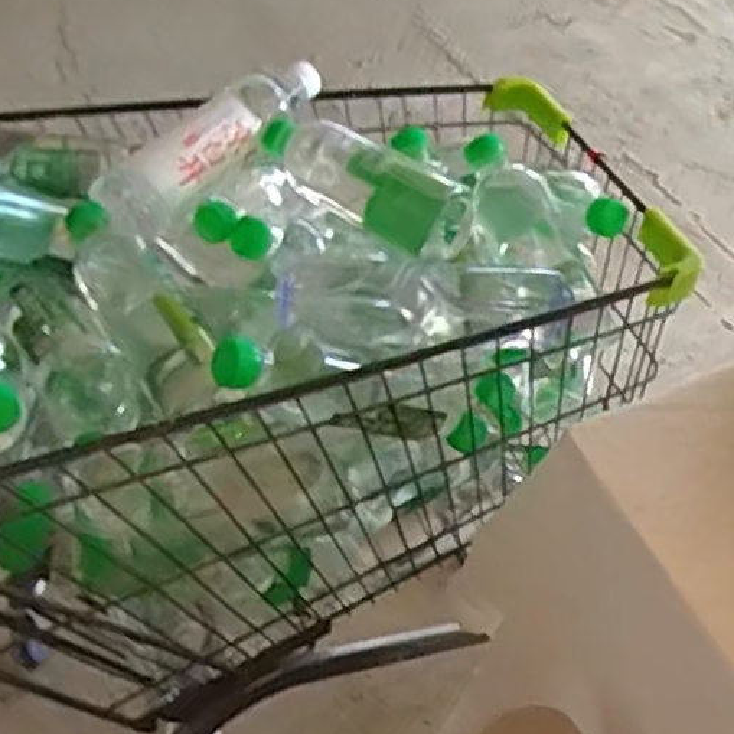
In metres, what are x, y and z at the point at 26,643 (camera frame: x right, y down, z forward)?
(-0.241, 0.196, 0.639)

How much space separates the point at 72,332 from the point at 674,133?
1.755m

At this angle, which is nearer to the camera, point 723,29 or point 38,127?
point 38,127

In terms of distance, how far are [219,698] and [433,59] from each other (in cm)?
186.9

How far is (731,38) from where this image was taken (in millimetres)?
2280

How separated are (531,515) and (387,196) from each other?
10.34 inches

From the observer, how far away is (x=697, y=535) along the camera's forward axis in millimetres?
526

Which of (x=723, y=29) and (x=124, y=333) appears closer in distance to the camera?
(x=124, y=333)

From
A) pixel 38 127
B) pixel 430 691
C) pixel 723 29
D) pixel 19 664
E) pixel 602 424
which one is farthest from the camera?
pixel 723 29

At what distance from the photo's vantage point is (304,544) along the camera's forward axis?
707 millimetres

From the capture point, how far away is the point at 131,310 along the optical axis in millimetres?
704

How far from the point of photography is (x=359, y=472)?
0.762 metres

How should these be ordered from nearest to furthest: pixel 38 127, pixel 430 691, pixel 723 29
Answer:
pixel 38 127 → pixel 430 691 → pixel 723 29

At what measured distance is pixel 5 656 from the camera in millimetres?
640

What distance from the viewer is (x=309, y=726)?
1213mm

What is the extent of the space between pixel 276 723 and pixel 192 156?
2.715ft

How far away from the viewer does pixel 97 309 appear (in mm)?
686

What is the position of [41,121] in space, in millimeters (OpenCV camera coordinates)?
(-265, -199, 729)

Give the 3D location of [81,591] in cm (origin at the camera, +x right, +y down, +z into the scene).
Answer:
(-22.1, 17.4, 69.5)

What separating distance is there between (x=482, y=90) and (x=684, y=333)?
3.116ft

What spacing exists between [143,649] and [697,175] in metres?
1.609

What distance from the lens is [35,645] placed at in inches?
25.64

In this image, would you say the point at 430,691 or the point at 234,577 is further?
the point at 430,691
